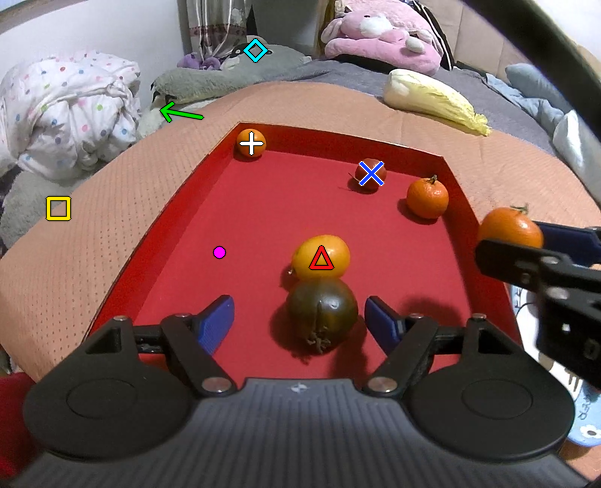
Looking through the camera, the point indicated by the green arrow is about 787 mm away.
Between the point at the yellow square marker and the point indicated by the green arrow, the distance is 693 mm.
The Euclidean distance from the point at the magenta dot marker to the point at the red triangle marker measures 80 mm.
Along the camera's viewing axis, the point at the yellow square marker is 239 mm out.
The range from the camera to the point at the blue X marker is 259 mm.
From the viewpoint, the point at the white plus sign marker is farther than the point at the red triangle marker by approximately 116 mm.
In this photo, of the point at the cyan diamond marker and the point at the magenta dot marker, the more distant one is the point at the cyan diamond marker.
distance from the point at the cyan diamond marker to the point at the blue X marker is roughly 1229 mm
